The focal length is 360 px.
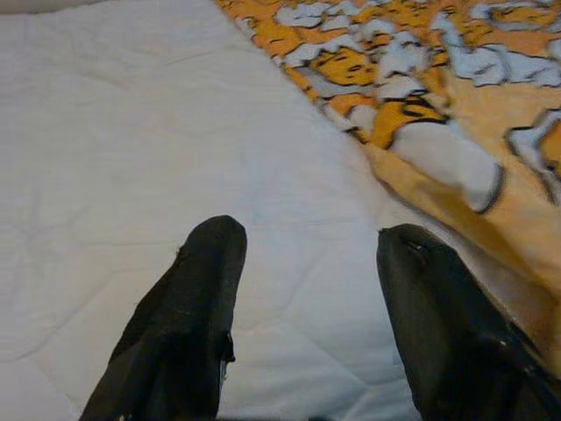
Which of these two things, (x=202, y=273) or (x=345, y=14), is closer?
(x=202, y=273)

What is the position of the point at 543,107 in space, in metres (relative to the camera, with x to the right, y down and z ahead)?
(0.332, -0.135, 0.454)

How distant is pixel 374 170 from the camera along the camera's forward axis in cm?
38.8

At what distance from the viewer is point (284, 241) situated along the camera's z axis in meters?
0.34

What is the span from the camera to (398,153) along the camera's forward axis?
13.79 inches

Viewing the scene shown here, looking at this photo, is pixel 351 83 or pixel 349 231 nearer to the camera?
pixel 349 231

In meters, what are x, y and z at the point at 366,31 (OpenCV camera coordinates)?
(0.155, -0.344, 0.670)

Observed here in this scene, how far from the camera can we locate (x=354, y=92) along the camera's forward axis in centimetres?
51.0

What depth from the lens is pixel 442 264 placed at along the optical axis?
0.07 metres

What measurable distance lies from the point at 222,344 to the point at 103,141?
0.48 meters

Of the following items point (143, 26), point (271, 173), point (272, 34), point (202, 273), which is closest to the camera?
point (202, 273)

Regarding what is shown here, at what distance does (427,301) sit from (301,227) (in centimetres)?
28.1

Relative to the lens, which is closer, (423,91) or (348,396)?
(348,396)

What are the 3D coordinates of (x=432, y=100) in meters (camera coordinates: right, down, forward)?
(0.150, -0.113, 0.359)

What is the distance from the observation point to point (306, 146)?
0.44 meters

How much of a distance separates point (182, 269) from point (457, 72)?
1.898 ft

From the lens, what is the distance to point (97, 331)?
28.6 cm

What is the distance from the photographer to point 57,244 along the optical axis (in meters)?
0.35

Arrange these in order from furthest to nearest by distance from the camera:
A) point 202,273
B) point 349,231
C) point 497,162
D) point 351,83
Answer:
point 351,83, point 349,231, point 497,162, point 202,273

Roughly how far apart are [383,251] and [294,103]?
0.46m

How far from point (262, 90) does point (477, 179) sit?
0.37m

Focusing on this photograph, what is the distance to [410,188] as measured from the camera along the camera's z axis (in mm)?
344

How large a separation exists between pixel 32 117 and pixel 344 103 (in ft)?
1.53
